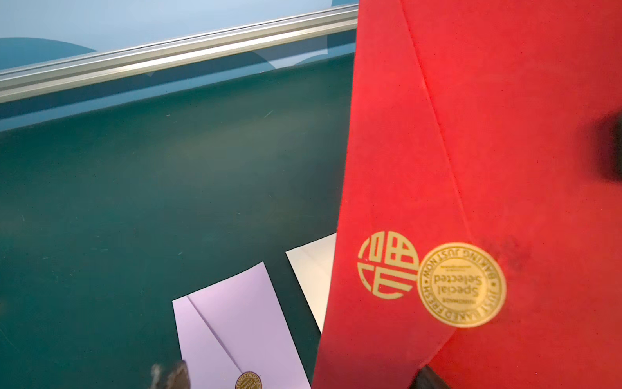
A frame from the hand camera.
The lilac envelope located at [236, 344] vs the round gold seal located at [462, 284], which is nearer the lens?
a: the round gold seal
b: the lilac envelope
a: the round gold seal
How far does the point at [402, 24] sit from the point at [180, 377]?
a: 12 in
b: 6 in
b: 6 in
Please report the distance between the lens and the point at [283, 230].
a: 13 in
b: 20 in
c: 9 in
d: 30 in
a: 13 in
Estimate the distance between the camera and the point at [402, 24].
a: 5 in
b: 8 in
c: 3 in
a: 5 in
Range to the point at [38, 96]?
a: 41 in
b: 25 in
c: 9 in
d: 15 in
d: 15 in
Give me the range from the camera to the point at [88, 318].
a: 10 in
b: 18 in
a: 10 in
how much deeper in the frame is the point at [215, 318] than the point at [180, 377]
a: 7 in
b: 15 in
a: 7 in
